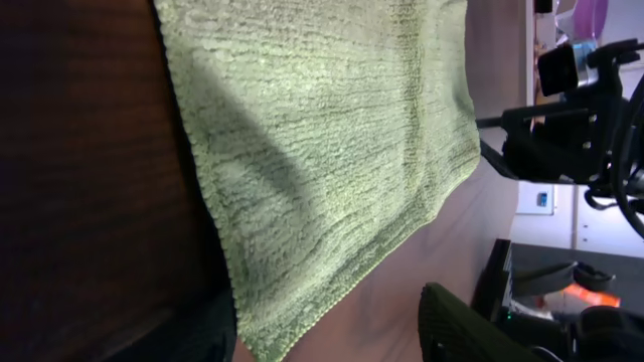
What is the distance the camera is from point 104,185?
0.230 ft

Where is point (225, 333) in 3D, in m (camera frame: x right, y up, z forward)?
(-0.027, -0.042, 0.089)

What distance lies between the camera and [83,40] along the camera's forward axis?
66 mm

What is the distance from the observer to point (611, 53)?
0.883 feet

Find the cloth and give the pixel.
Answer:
(322, 151)

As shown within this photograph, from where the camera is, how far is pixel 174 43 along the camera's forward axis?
81 mm

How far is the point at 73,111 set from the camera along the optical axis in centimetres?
6.5

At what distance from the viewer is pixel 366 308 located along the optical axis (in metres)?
0.172

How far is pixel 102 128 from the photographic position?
69 millimetres

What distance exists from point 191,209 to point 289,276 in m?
0.040

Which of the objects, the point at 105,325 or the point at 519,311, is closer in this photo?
the point at 105,325

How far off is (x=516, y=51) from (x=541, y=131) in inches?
20.74

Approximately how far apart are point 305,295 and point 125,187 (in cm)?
6.9

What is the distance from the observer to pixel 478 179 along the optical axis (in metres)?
0.414

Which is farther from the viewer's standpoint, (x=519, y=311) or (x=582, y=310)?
(x=519, y=311)

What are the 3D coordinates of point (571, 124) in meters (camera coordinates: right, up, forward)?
(0.197, 0.046, 0.259)

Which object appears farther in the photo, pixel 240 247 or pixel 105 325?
pixel 240 247

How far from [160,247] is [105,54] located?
0.046m
